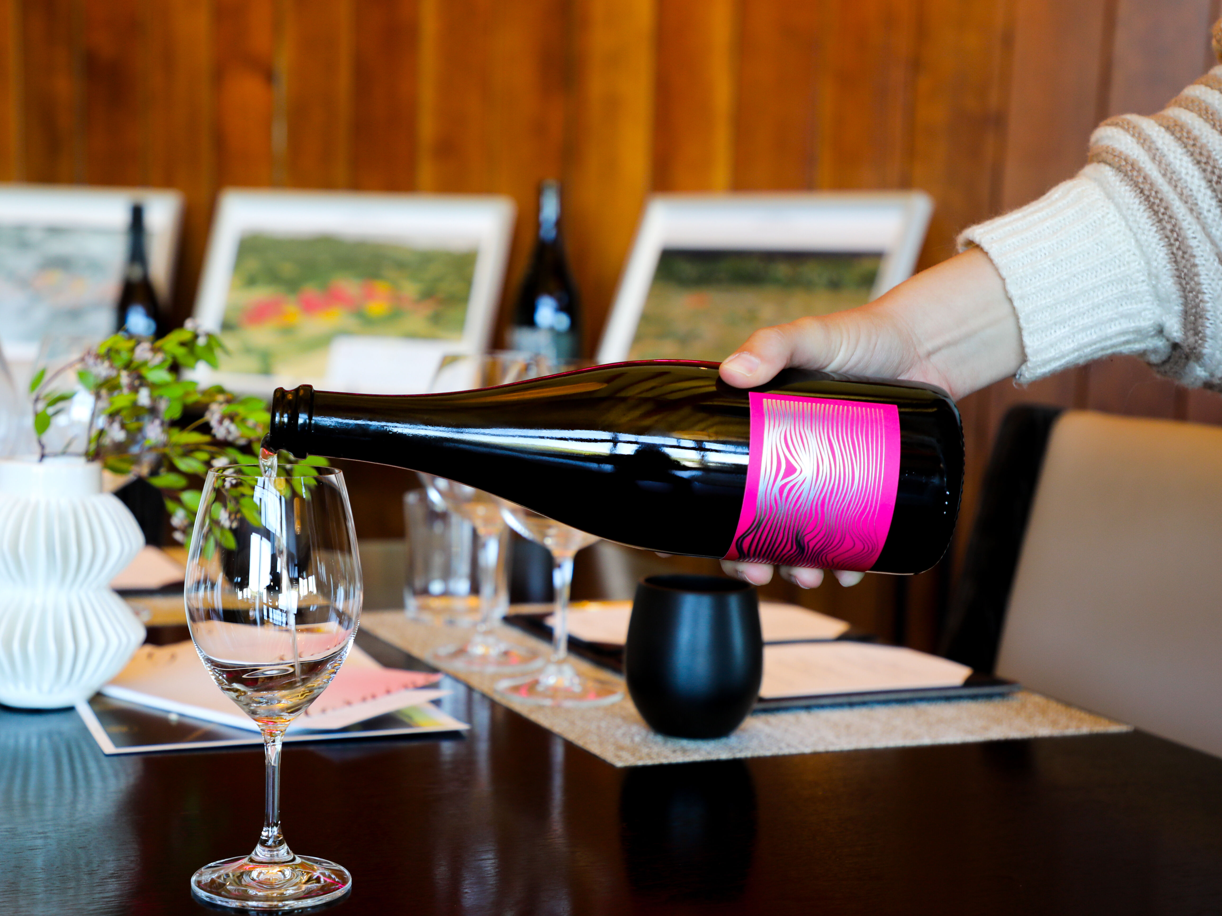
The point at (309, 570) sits 34.9 in from the camera.
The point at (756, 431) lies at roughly 38.1 in from the camera.
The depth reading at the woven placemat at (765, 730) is 43.4 in.
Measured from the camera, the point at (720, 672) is 41.8 in away.
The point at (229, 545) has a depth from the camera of 34.8 in.
